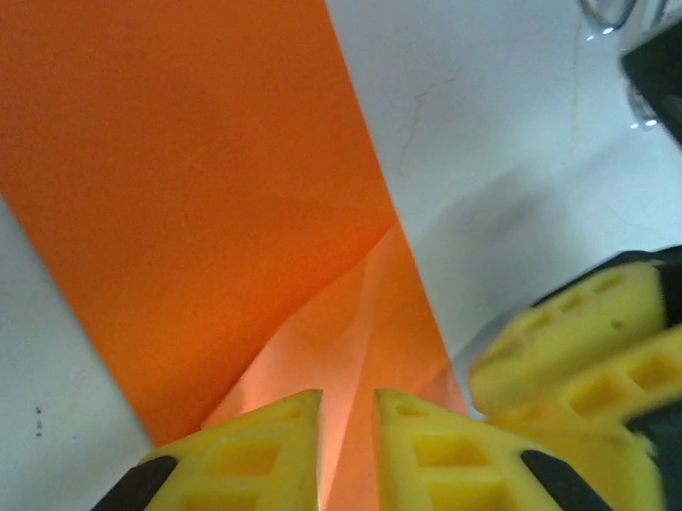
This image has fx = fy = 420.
Query: 6.7 centimetres: is pixel 431,43 farther than that from the camera? Format: JSON
Result: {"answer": true}
Query: If I'm looking through this camera, how far away is pixel 160,382? Give it in centimeters. Format: JSON
Result: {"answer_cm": 10.6}
Query: Which object lies further away from the lens, pixel 358,326 or pixel 472,182? Format: JSON
Result: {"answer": "pixel 472,182"}
Query: Depth order question: does pixel 588,86 come after pixel 503,207 going away from the camera? Format: JSON
Result: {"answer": true}
Query: If I drew a straight line from pixel 384,96 to pixel 588,86, how long would it be? Give it in centimeters. Format: JSON
Result: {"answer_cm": 14.0}
Query: Is pixel 384,96 at less than 30 centimetres from the camera? Format: JSON
Result: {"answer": true}
